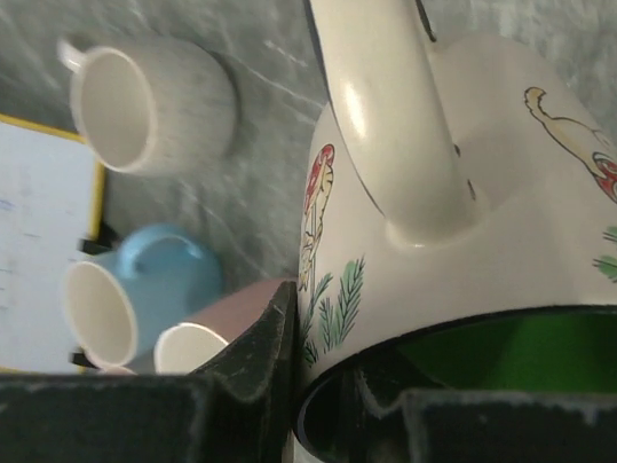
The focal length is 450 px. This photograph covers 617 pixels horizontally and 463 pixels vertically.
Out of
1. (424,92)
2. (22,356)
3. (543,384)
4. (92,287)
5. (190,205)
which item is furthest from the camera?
(22,356)

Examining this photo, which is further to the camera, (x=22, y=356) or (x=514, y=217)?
(x=22, y=356)

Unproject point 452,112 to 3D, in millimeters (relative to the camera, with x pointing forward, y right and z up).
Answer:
(106, 34, 28)

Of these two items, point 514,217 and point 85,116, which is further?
point 85,116

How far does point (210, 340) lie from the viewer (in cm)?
31.4

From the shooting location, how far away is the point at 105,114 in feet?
1.051

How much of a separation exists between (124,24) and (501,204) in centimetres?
39.6

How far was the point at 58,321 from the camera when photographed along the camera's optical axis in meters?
0.485

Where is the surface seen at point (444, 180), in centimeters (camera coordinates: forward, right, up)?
(7.6, 2.3, 0.9)

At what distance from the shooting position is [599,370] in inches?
5.20

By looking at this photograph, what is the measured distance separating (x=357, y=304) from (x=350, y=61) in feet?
0.146

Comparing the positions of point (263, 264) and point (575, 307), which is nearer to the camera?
point (575, 307)

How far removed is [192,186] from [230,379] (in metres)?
0.331

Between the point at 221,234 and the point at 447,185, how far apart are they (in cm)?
32.7

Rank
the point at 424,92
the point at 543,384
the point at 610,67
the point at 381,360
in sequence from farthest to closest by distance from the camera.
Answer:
the point at 610,67
the point at 543,384
the point at 381,360
the point at 424,92

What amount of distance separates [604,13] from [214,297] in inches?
13.06

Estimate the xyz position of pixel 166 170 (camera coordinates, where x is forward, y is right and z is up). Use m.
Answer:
(0.305, -0.095, 0.041)

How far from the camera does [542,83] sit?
0.122m

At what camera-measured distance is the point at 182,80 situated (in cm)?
28.5

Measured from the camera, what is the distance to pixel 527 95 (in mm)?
113

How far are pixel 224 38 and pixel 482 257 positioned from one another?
1.025 ft

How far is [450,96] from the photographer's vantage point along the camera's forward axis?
0.111 m

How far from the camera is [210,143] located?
1.022 feet
